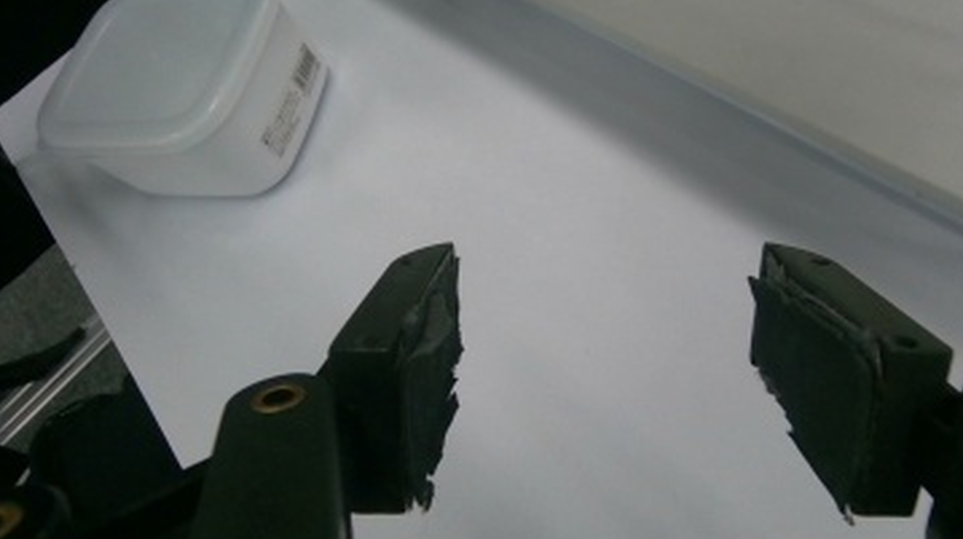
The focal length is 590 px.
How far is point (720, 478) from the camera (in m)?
0.208
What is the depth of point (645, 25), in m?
0.287
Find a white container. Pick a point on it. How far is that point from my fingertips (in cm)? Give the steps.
Where the fingertips would meet: pixel (603, 288), depth ≈ 11.2 cm
White container: pixel (191, 81), depth ≈ 28.2 cm
Forward = object depth - fingertip depth = 28.2 - 11.2 = 17.0 cm
Right of the fingertips ≈ -18.7 cm
Down from the fingertips ≈ -9.1 cm
Distance = √(forward² + right² + down²) = √(17.0² + (-18.7)² + (-9.1)²) = 26.9 cm
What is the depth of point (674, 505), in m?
0.208
